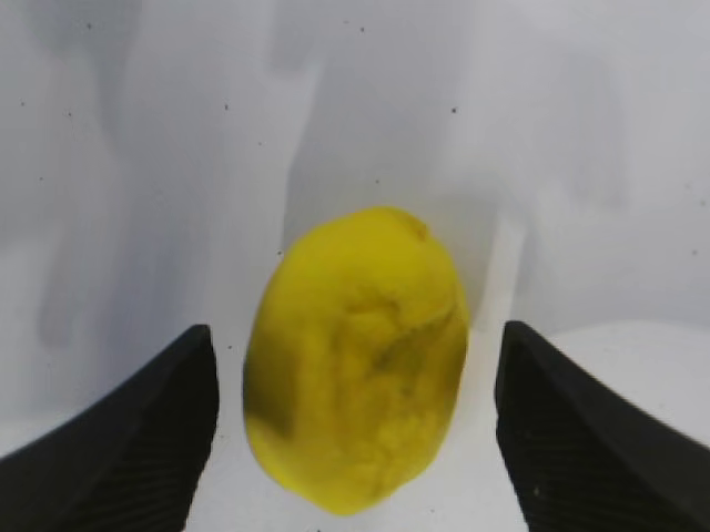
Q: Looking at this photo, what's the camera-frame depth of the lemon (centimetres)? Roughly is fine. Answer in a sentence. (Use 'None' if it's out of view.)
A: That's 11 centimeters.
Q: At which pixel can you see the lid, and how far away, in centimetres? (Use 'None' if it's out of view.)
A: None
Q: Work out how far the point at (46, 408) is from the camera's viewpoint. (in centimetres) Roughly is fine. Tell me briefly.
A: Depth: 20 centimeters.
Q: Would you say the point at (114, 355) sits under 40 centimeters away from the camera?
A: Yes
